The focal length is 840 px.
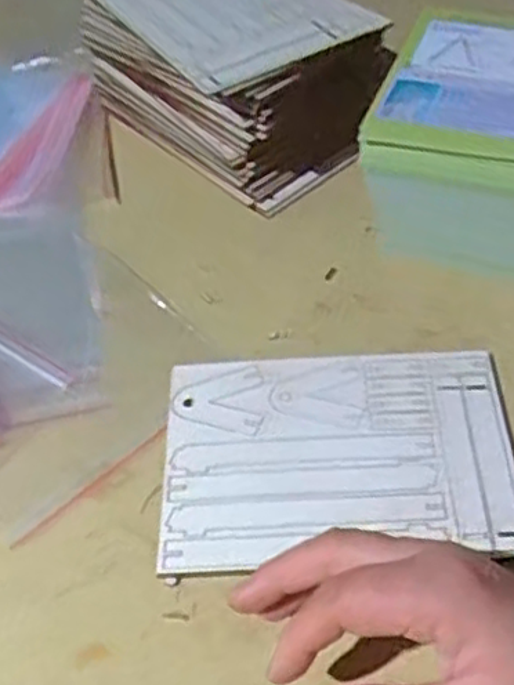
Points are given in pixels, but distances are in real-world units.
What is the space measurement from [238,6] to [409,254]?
0.215 metres

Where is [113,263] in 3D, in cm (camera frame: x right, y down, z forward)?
(-9.2, -5.1, 54.6)

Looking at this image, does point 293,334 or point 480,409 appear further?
point 293,334

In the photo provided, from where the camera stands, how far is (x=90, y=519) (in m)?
0.429

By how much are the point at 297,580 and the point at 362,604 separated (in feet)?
0.129

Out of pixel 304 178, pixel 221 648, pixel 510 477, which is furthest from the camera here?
pixel 304 178

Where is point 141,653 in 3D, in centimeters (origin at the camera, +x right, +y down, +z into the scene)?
(-5.2, 14.2, 38.3)

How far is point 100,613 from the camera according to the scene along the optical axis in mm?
396

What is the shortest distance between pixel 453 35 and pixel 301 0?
118 mm

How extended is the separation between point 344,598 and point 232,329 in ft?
0.736

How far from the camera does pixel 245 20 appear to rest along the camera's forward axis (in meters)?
0.567

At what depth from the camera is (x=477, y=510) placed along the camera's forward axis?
15.93 inches

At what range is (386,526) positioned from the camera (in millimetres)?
407

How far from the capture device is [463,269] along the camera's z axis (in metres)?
0.523

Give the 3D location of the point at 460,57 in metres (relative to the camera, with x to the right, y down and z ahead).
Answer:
(0.126, -0.176, 0.516)

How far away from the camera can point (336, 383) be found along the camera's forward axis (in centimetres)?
46.6

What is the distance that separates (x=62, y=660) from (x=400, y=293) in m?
0.282

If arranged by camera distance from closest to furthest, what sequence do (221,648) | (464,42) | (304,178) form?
(221,648)
(464,42)
(304,178)

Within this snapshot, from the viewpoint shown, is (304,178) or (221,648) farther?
(304,178)

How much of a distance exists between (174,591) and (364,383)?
0.498 ft

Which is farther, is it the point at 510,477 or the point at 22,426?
the point at 22,426

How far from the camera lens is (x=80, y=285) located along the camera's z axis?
53.3 cm

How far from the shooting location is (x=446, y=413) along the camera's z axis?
0.448 meters
